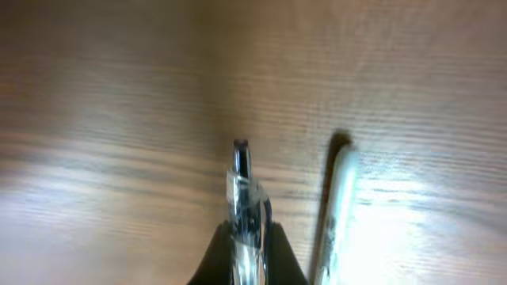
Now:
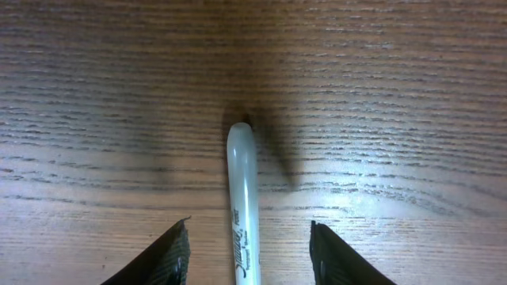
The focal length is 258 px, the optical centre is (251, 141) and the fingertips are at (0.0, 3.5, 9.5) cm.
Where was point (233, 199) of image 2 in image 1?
[334, 206]
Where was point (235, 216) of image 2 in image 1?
[332, 222]
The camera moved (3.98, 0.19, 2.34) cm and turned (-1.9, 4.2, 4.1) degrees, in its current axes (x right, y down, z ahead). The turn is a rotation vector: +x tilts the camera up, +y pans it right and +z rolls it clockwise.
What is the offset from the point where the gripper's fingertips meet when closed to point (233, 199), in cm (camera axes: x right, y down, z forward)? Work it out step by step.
In image 1: (334, 206)
Lens distortion: small
Corrected for the turn = (334, 206) rotated by (1.9, -4.2, -4.1) degrees = (317, 190)
Shift in x = 317 - 233 = 84 px
Pixels from centre = 317 - 251 = 66 px
Depth = (focal length * move right - pixels from centre * move ahead) / shift = (258 * 3.98 - 66 * 2.34) / 84 = (1026.84 - 154.44) / 84 = 872.4 / 84 = 10.4 cm
Right of the camera = (x - centre x) * depth / focal length = (233 - 251) * 10.4 / 258 = -0.7 cm
Down from the camera = (y - centre y) * depth / focal length = (199 - 141) * 10.4 / 258 = 2.3 cm
From the fingertips = (right, down, depth) - fingertips = (-0.7, 2.3, 10.4) - (0.0, 3.5, 9.5) = (-0.7, -1.2, 0.9) cm
Between the fingers? maybe
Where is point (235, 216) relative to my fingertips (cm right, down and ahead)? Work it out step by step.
In image 1: (332, 222)
Lens distortion: small
Corrected for the turn = (332, 222) rotated by (1.9, -4.2, -4.1) degrees = (316, 206)
Shift in x = 316 - 235 = 81 px
Pixels from centre = 316 - 251 = 65 px
Depth = (focal length * move right - pixels from centre * move ahead) / shift = (258 * 3.98 - 65 * 2.34) / 81 = (1026.84 - 152.1) / 81 = 874.74 / 81 = 10.8 cm
Right of the camera = (x - centre x) * depth / focal length = (235 - 251) * 10.8 / 258 = -0.7 cm
Down from the camera = (y - centre y) * depth / focal length = (216 - 141) * 10.8 / 258 = 3.1 cm
From the fingertips = (right, down, depth) - fingertips = (-0.7, 3.1, 10.8) - (0.0, 3.5, 9.5) = (-0.7, -0.4, 1.3) cm
Between the fingers? maybe
